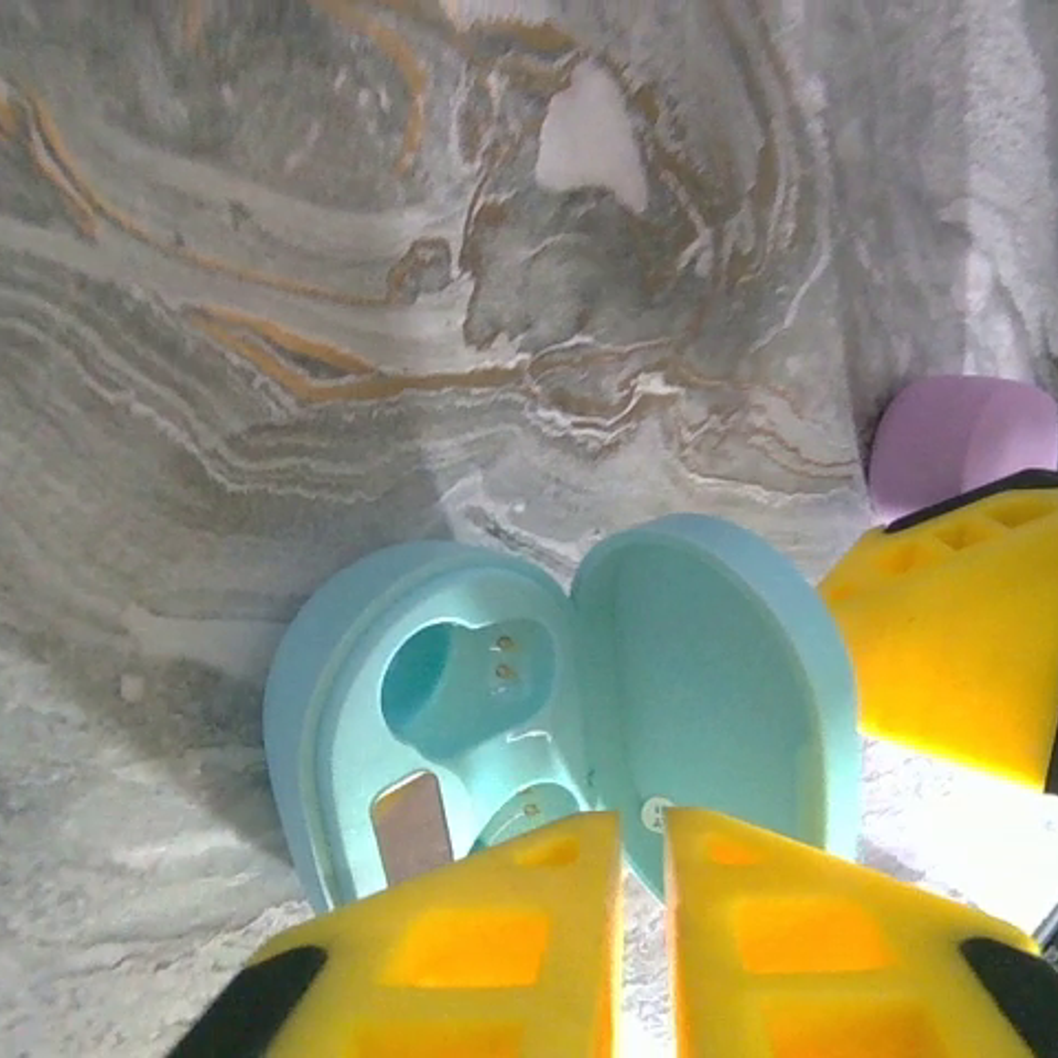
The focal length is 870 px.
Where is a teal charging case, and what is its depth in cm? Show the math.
Location: (686, 682)
Edges: (268, 746), (851, 685)
Size in pixels = √((851 - 268)² + (746 - 685)²) = 586 px
Physical size ≈ 6.5 cm
Distance from the camera = focal length × physical size / size in pixels = 870 × 6.5 / 586 = 9.7 cm
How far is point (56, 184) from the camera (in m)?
0.076
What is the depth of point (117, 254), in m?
0.081
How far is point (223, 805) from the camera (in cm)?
10.0
